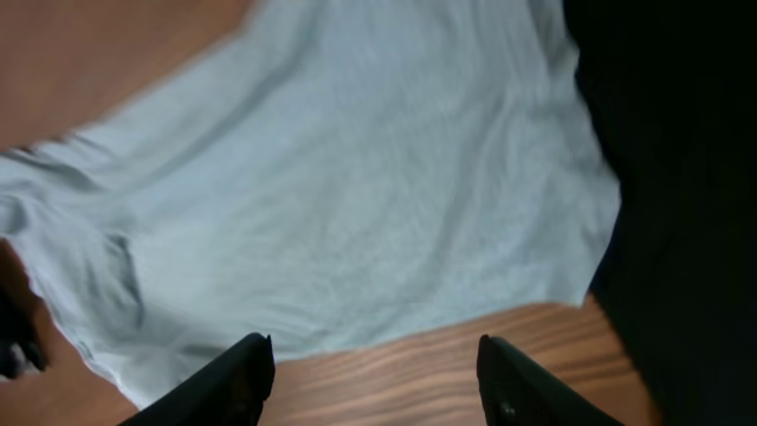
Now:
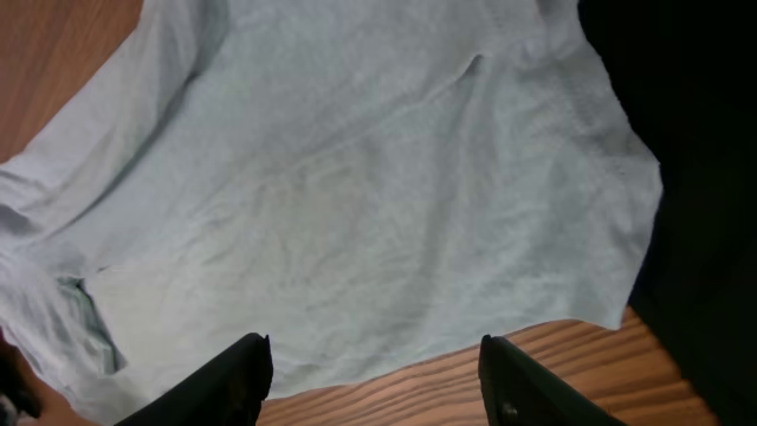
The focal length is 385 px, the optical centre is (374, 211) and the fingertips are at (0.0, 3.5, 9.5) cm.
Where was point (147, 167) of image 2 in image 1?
[215, 147]
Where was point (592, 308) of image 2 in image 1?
[563, 290]
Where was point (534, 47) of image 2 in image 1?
[541, 95]
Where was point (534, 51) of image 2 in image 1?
[541, 98]
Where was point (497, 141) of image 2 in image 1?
[508, 158]
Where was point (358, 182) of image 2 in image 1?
[395, 178]
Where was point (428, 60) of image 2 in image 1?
[465, 94]
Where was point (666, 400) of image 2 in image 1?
[613, 374]
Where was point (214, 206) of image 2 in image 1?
[268, 185]
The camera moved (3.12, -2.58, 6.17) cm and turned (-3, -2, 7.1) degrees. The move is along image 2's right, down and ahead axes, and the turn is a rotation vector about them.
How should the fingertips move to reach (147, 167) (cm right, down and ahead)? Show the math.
Match in image 1: (215, 147)
Lens distortion: small
With the camera's turn undone = (215, 147) rotated by (3, 2, -7.1) degrees = (221, 146)
Parallax in x = 221 - 147 = 74 px
Pixels from centre = 221 - 374 = -153 px
Depth = (focal length * move right - pixels from centre * move ahead) / parallax = (385 * 3.12 - (-153) * 6.17) / 74 = (1201.2 - (-944.01)) / 74 = 2145.21 / 74 = 29.0 cm
Right of the camera: about -17.3 cm
Down from the camera: about -3.4 cm
From the fingertips = (right, down, depth) - fingertips = (-17.3, -3.4, 29.0) - (0.0, 3.5, 9.5) = (-17.3, -6.9, 19.5) cm
Is that point where the fingertips would close? no
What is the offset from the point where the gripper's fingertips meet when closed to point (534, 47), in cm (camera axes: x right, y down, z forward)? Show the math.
Match in image 1: (541, 95)
Lens distortion: small
With the camera's turn undone = (541, 95) rotated by (3, 2, -7.1) degrees = (543, 49)
Parallax in x = 543 - 534 = 9 px, too small to triangulate
Depth by eye: about 16.8 cm
Right of the camera = (x - centre x) * depth / focal length = (534 - 374) * 16.8 / 385 = 7.0 cm
Down from the camera = (y - centre y) * depth / focal length = (47 - 211) * 16.8 / 385 = -7.2 cm
From the fingertips = (right, down, depth) - fingertips = (7.0, -7.2, 16.8) - (0.0, 3.5, 9.5) = (7.0, -10.7, 7.3) cm
Is that point where the fingertips would close? no
